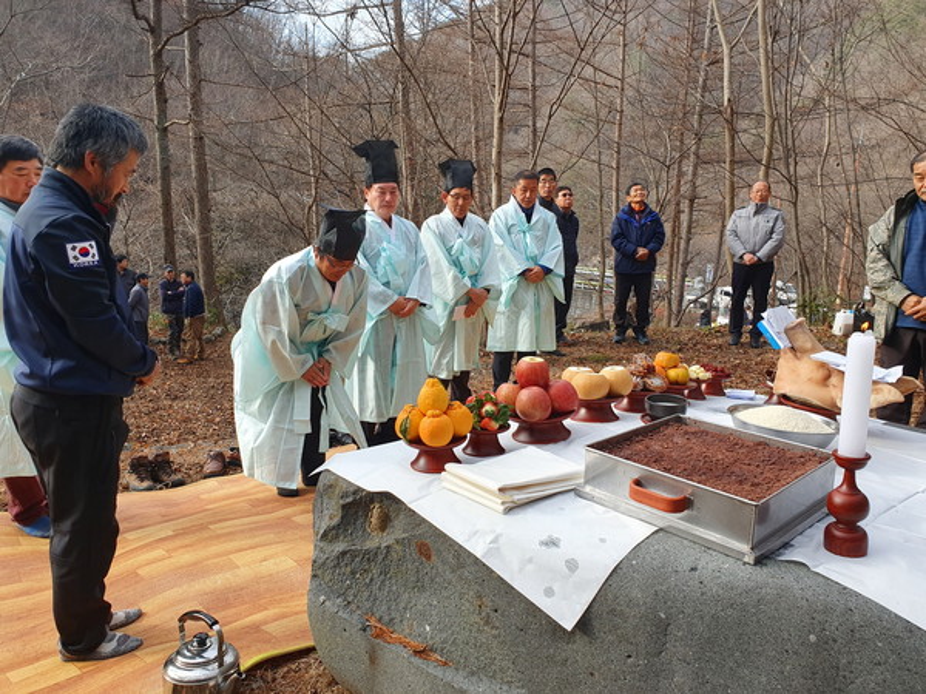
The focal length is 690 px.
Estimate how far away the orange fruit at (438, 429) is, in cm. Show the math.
Endpoints: (432, 410), (432, 447)
Actual span ≈ 10.9 cm
Span in the image = 447 − 410 = 37 px
Depth = focal length × actual span / span in the image = 690 × 10.9 / 37 = 203.3 cm
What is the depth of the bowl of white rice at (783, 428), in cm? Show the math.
Endpoints: (728, 408), (837, 435)
Actual span ≈ 35.7 cm
Span in the image = √((837 − 728)² + (435 − 408)²) = 112 px
Depth = focal length × actual span / span in the image = 690 × 35.7 / 112 = 219.9 cm
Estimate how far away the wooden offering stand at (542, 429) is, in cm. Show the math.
Endpoints: (511, 435), (571, 432)
Actual span ≈ 19.8 cm
Span in the image = √((571 − 511)² + (435 − 432)²) = 60 px
Depth = focal length × actual span / span in the image = 690 × 19.8 / 60 = 227.7 cm
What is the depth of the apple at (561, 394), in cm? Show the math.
Endpoints: (562, 379), (562, 414)
Actual span ≈ 11.8 cm
Span in the image = 414 − 379 = 35 px
Depth = focal length × actual span / span in the image = 690 × 11.8 / 35 = 232.6 cm
